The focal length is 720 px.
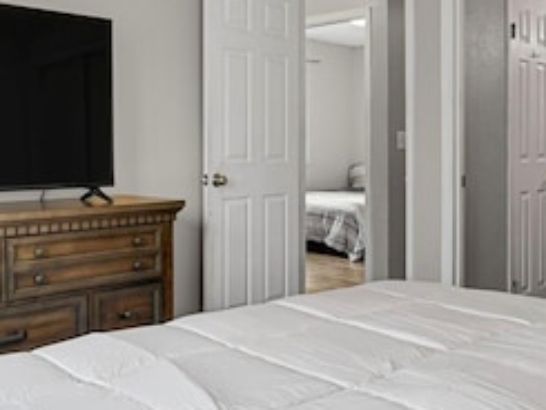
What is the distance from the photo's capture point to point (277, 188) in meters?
4.23

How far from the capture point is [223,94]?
152 inches

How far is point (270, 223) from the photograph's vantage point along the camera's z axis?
4.19 meters

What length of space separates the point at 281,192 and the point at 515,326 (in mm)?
2461

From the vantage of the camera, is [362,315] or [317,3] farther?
[317,3]

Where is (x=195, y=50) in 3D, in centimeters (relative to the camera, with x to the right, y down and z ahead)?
(-43, -85, 383)

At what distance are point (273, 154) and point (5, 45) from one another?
1.82 metres

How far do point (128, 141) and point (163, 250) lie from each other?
28.1 inches

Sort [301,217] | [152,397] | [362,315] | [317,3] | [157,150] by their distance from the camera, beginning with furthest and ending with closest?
[317,3]
[301,217]
[157,150]
[362,315]
[152,397]

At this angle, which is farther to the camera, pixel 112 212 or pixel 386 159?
pixel 386 159

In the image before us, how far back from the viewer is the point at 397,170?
15.6ft

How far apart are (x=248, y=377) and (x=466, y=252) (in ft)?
9.79

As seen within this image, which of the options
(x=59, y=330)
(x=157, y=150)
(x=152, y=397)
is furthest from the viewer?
(x=157, y=150)

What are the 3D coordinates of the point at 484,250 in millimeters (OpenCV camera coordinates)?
(1217, 246, 4339)

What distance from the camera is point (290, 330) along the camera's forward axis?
1770 millimetres

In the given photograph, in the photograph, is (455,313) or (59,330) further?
(59,330)

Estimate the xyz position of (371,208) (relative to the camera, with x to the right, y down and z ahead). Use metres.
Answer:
(0.64, 0.01, 4.89)

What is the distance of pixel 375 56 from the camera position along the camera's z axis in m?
4.87

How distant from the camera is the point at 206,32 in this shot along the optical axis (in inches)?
148

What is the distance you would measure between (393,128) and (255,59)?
1183 mm

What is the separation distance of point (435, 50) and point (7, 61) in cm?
212

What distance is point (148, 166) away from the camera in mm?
3662

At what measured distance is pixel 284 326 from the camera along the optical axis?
1809 millimetres
